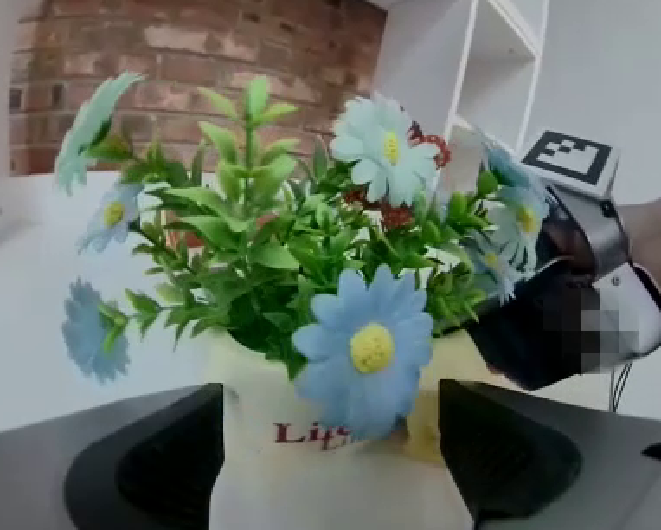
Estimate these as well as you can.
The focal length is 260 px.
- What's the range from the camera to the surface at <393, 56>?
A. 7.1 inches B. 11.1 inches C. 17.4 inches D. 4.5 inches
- C
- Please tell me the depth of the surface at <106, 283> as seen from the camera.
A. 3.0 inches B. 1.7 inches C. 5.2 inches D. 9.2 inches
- D
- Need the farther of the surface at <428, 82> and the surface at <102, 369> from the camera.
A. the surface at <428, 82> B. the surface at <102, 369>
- A
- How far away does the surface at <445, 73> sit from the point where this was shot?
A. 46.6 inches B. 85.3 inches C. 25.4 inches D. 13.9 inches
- D
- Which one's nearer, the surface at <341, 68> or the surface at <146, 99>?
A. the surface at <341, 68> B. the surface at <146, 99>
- B
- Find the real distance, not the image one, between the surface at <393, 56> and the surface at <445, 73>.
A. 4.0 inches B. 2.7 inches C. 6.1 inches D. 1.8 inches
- C
